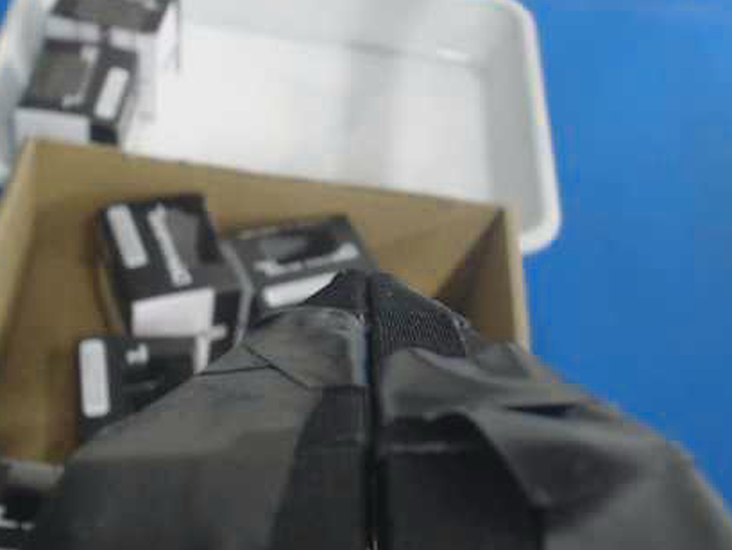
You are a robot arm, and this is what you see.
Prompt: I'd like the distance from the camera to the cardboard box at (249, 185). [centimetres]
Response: approx. 51.2 centimetres

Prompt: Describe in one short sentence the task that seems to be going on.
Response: Small packages seem to be being moved between a brown box and a white tray.

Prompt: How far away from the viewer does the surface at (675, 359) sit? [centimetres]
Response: approx. 54.6 centimetres

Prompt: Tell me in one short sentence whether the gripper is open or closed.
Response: The gripper is closed, with its two fingers together.

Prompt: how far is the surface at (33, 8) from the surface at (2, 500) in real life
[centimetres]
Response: approx. 31.2 centimetres

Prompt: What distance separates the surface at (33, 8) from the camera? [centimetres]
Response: approx. 61.0 centimetres

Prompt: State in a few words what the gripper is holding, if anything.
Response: Nothing that can be seen

